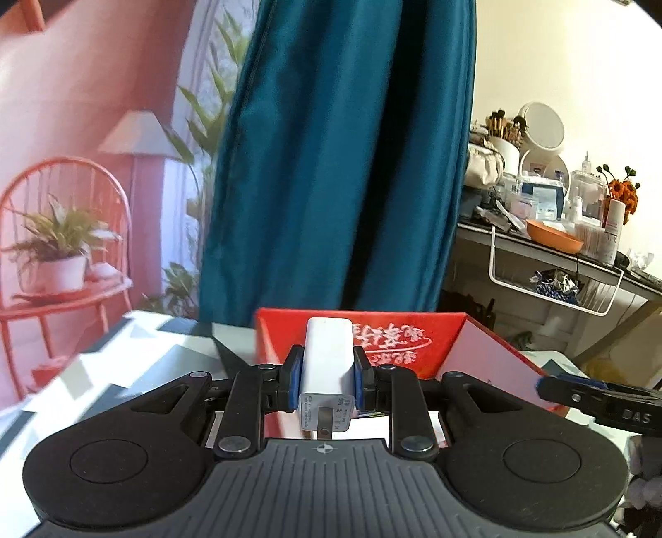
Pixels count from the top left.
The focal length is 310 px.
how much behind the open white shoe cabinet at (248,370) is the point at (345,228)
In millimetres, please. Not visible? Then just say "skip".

skip

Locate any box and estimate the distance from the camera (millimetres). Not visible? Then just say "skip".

(413,344), 406 mm

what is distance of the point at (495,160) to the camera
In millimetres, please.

604

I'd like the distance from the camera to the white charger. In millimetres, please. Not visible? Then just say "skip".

122

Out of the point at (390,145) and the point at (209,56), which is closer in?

point at (390,145)

